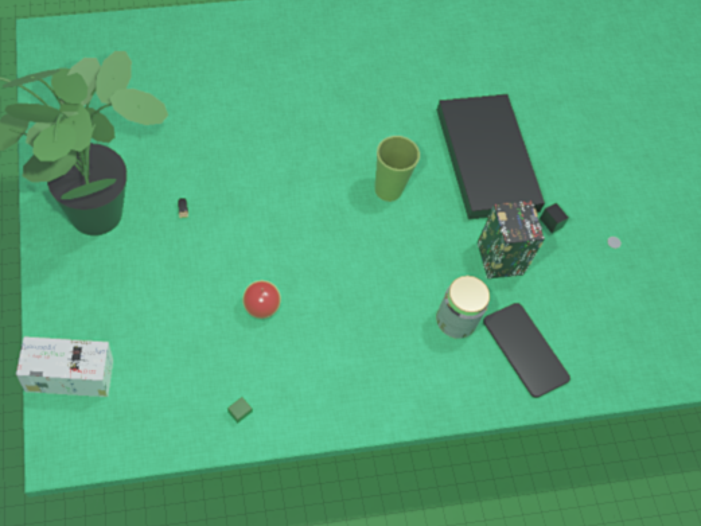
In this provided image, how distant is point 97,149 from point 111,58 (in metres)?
0.232

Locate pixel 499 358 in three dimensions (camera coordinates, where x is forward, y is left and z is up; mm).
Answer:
(1517, -236, -152)

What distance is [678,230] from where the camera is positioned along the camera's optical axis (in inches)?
65.88

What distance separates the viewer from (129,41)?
5.736 feet

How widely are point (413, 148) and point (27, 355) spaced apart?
2.310 ft

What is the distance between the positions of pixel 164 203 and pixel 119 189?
0.140m

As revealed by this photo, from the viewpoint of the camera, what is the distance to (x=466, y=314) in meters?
1.447

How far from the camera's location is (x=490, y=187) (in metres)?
1.637

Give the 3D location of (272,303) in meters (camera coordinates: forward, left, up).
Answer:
(1.466, 0.123, -0.064)

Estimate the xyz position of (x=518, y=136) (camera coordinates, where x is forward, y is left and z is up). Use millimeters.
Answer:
(1696, -299, 226)

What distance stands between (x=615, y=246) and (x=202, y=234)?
70.5 centimetres

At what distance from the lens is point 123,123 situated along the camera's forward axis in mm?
1656

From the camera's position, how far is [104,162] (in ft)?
4.841

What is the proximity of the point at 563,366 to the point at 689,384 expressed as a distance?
203mm

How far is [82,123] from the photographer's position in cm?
126.4

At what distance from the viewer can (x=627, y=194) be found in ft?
5.575

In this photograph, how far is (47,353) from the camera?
4.453ft

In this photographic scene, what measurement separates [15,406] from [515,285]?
119.0cm
